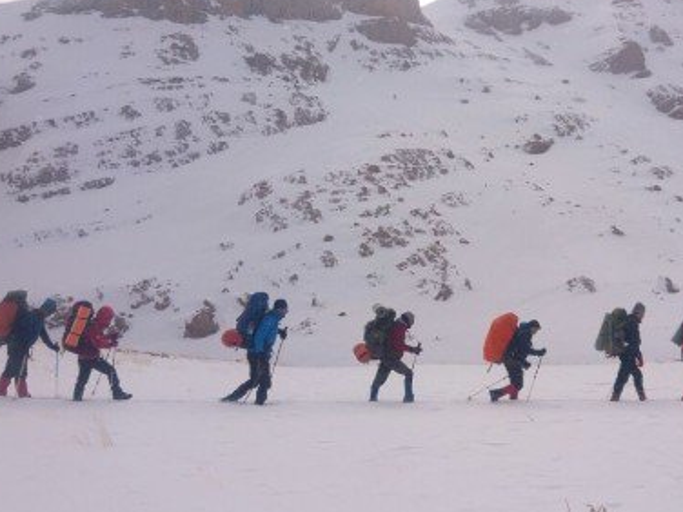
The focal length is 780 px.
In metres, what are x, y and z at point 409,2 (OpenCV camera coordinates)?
(6.90, -25.85, 78.65)

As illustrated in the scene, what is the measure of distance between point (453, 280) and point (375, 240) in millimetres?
4999

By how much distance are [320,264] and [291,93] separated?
2559 cm

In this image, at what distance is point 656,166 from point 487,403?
45.6 metres

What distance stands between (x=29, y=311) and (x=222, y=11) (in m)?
63.0

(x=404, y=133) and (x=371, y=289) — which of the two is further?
(x=404, y=133)

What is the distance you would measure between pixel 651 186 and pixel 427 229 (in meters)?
18.2

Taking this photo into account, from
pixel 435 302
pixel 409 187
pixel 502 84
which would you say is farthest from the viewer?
pixel 502 84

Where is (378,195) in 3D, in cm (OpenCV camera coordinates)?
(216, -352, 4525)

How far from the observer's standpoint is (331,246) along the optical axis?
41.0m

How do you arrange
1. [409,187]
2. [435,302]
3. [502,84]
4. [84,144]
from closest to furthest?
[435,302], [409,187], [84,144], [502,84]

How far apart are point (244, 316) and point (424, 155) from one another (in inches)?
1494

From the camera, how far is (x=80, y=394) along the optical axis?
13.8m

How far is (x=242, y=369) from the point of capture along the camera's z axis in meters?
24.8

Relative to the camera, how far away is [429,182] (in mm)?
47315

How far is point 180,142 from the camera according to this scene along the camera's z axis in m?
54.6

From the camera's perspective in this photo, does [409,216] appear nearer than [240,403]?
No

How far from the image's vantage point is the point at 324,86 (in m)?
64.6

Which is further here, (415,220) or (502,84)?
(502,84)

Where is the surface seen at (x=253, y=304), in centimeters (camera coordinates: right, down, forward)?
(-144, 79, 1327)

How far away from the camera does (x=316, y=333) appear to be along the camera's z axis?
34.6 m

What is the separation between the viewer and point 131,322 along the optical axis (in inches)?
1465

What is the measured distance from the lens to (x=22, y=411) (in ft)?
40.2
